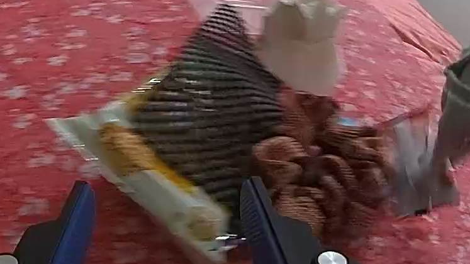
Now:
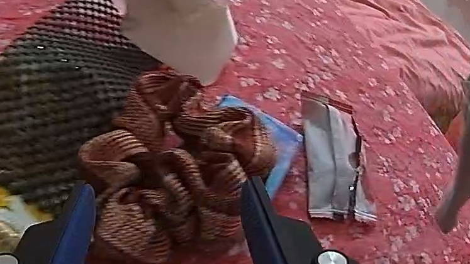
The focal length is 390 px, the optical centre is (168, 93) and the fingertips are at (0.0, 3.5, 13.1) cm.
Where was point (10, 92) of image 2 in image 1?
[183, 94]
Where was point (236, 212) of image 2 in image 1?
[376, 209]
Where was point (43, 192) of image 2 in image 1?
[218, 185]
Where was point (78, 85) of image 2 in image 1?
[234, 95]
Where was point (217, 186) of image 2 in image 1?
[365, 187]
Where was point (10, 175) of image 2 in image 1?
[188, 168]
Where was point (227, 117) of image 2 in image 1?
[363, 133]
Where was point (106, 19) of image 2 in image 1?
[241, 37]
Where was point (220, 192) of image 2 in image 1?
[368, 192]
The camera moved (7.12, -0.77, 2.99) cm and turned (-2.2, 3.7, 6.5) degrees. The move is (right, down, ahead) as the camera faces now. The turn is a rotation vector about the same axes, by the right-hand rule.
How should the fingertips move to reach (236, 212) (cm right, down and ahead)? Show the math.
Match in image 1: (376, 209)
Lens distortion: too large to triangulate
Depth by eye ≈ 14.7 cm
Right of the camera ≈ 2.7 cm
Down from the camera ≈ 4.7 cm
Offset = (right, down, depth) − fingertips = (2.7, 4.7, 14.7) − (0.0, 3.5, 13.1) = (2.7, 1.2, 1.6) cm
Between the fingers? maybe
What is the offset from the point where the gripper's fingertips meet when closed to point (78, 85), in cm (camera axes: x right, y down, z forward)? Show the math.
Match in image 1: (234, 95)
Lens distortion: small
With the camera's turn undone = (234, 95) rotated by (2.2, -3.7, -6.5) degrees = (207, 74)
Disparity in x = 207 − 78 = 129 px
Pixels from centre = 207 − 168 = 39 px
Depth = (focal length × move right − pixels from centre × move ahead) ÷ disparity = (390 × 7.12 − 39 × 2.99) ÷ 129 = (2776.8 − 116.61) ÷ 129 = 2660.19 ÷ 129 = 20.6 cm
Right of the camera = (x − centre x) × depth ÷ focal length = (78 − 168) × 20.6 ÷ 390 = -4.8 cm
Down from the camera = (y − centre y) × depth ÷ focal length = (85 − 93) × 20.6 ÷ 390 = -0.4 cm
Offset = (right, down, depth) − fingertips = (-4.8, -0.4, 20.6) − (0.0, 3.5, 13.1) = (-4.8, -3.9, 7.5) cm
Between the fingers? no
